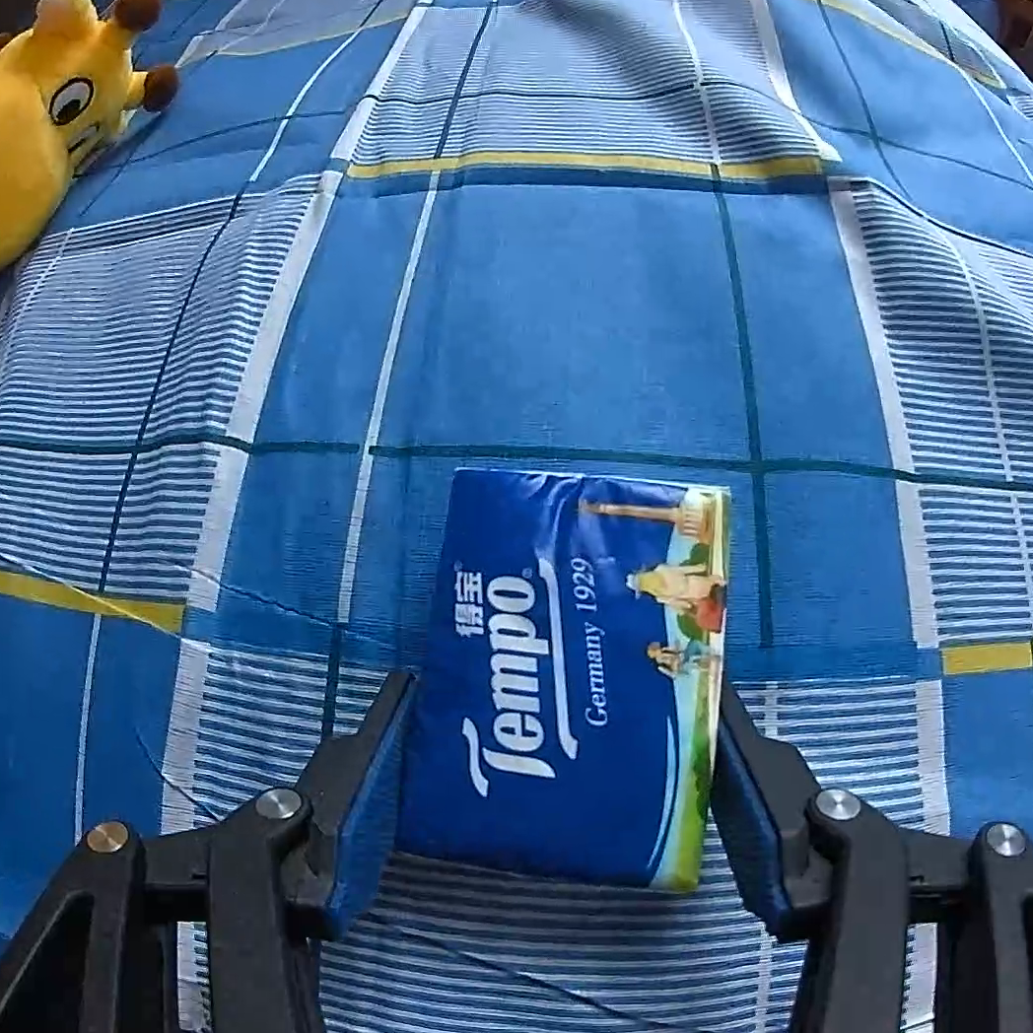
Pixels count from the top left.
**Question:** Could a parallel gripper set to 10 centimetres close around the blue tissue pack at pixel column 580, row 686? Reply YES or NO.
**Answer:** YES

